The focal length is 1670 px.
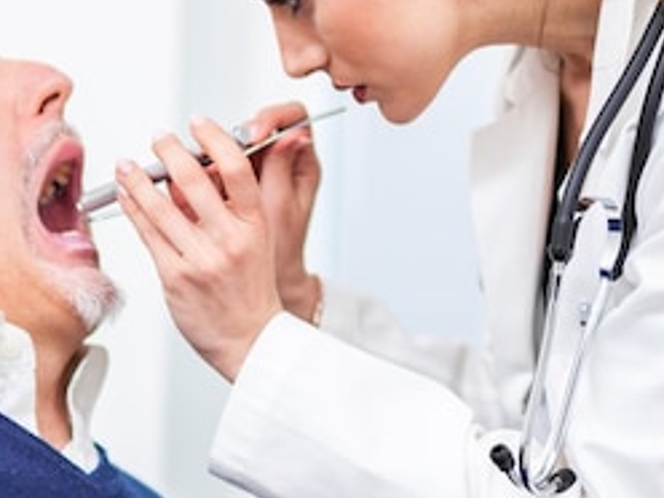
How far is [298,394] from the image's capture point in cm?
129

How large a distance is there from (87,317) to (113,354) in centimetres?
60

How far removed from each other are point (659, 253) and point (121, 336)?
109 cm

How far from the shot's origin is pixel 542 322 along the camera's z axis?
155 cm

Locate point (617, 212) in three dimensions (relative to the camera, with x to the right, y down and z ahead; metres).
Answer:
(0.21, -0.03, 1.27)

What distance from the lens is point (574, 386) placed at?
1256 mm

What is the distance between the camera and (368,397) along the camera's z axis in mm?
1300

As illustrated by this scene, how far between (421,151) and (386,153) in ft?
0.17

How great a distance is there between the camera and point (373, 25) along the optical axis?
1356 millimetres

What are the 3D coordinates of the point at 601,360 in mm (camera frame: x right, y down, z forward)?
(197, 81, 1242)

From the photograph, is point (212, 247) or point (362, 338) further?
point (362, 338)

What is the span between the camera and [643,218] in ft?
4.12

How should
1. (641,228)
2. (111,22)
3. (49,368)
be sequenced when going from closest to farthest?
(641,228) < (49,368) < (111,22)

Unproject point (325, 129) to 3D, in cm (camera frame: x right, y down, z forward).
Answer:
(-1, -17, 238)

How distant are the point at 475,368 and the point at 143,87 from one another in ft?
2.22

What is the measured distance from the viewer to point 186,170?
4.49ft

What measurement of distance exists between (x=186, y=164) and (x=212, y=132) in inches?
2.1

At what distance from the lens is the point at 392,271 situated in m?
2.40

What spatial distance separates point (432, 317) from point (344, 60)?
1050mm

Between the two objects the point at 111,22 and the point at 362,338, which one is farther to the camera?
the point at 111,22

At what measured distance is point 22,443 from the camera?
1.42 meters

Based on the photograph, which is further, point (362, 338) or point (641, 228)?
point (362, 338)

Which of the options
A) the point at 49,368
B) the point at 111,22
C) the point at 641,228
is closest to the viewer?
the point at 641,228
